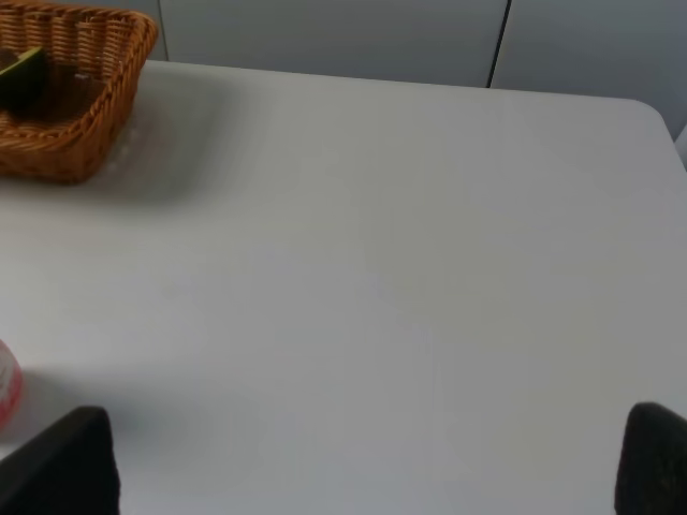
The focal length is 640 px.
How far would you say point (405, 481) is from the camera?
385 millimetres

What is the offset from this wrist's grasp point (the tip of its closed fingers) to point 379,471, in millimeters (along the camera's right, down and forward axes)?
(18, 95, 269)

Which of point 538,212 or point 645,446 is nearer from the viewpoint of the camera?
point 645,446

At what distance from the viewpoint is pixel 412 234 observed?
523 millimetres

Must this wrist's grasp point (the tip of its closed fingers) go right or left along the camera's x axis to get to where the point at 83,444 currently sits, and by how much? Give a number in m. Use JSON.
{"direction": "left", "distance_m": 0.046}

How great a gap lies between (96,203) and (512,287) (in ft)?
1.11

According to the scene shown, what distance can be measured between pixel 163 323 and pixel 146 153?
19.2 centimetres

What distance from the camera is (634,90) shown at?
30.42 inches

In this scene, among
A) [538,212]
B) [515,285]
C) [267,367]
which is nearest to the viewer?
[267,367]

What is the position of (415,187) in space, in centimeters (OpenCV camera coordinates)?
(6.5, -6.5, 56.2)

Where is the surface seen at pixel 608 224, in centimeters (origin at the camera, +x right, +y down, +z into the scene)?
(22.1, -3.1, 53.9)

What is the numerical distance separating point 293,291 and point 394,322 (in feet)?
0.26

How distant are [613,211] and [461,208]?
128mm

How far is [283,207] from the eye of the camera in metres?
0.54

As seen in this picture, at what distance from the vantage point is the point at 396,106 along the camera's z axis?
64.1cm

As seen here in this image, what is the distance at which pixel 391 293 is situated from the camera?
1.577 feet

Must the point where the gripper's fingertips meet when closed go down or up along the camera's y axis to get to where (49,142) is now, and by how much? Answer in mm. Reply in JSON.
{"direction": "up", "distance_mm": 118}

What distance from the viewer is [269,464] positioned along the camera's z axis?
38.9 cm

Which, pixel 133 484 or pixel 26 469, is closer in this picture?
pixel 26 469

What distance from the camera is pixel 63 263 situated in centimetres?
48.8

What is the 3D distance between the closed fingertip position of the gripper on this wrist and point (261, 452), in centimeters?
29.1

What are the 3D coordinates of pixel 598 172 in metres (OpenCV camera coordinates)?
(0.231, -0.081, 0.585)

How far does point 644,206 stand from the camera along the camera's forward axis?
556 mm

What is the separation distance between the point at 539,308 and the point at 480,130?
0.21 meters

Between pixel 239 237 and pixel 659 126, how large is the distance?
1.389 ft

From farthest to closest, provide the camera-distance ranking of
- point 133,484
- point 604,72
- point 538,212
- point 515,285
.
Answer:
point 604,72 > point 538,212 > point 515,285 > point 133,484

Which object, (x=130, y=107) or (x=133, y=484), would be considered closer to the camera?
(x=133, y=484)
